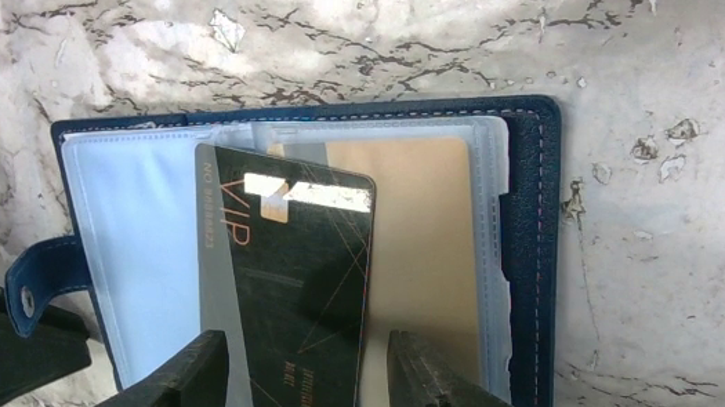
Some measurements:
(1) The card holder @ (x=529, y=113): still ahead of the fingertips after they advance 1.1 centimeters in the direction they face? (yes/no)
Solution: yes
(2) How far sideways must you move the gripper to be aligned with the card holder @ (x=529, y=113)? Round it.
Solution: right: 0.05 meters
